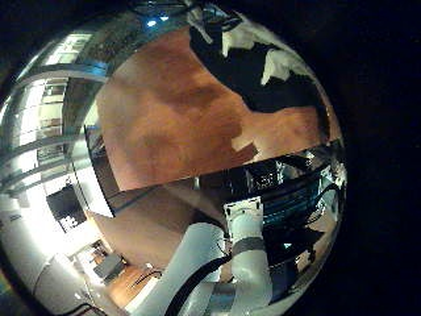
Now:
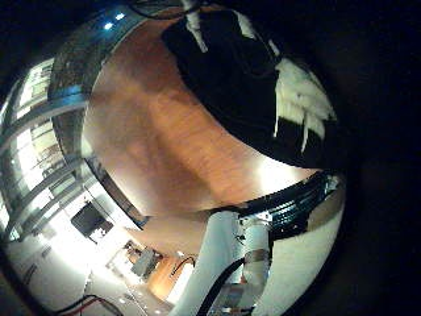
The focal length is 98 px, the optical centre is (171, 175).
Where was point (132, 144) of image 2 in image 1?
[139, 102]
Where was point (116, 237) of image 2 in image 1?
[86, 232]
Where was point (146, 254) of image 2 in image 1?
[113, 258]
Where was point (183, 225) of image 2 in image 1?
[158, 234]
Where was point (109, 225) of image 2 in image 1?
[83, 217]
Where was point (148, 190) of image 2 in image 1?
[136, 152]
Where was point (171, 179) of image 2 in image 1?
[164, 136]
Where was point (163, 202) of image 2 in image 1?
[148, 167]
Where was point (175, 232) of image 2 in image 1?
[148, 240]
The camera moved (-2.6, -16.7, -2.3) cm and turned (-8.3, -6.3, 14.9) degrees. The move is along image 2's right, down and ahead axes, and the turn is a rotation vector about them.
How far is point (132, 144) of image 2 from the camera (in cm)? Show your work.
Same point in image 1: (139, 102)
Lens distortion: too large to triangulate
Depth ≈ 29.2 cm
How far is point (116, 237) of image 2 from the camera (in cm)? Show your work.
Same point in image 1: (86, 232)
Lens distortion: too large to triangulate
Depth ≈ 511.2 cm
